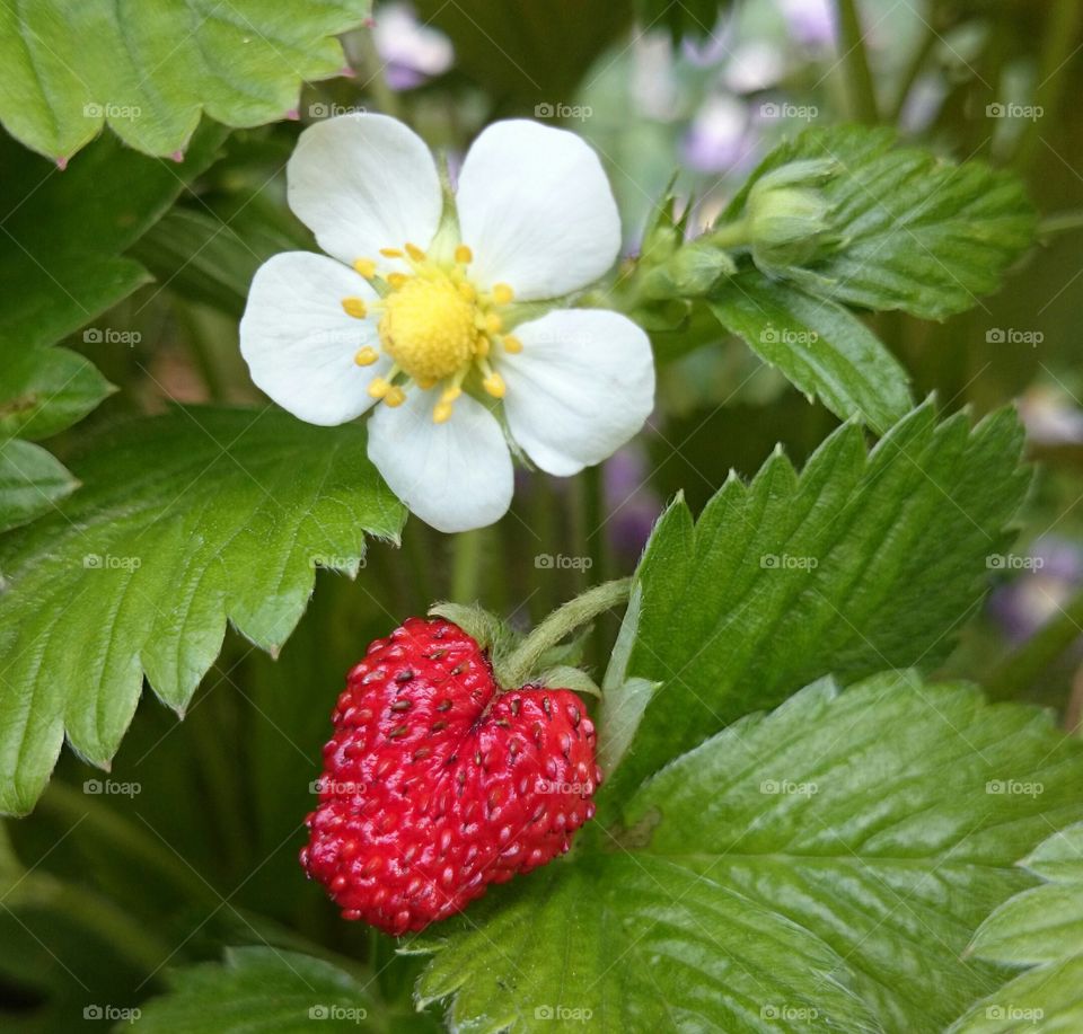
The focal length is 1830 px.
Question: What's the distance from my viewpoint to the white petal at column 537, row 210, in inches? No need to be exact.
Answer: roughly 3 inches

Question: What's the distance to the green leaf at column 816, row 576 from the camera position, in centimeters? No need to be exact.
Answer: roughly 9 centimeters

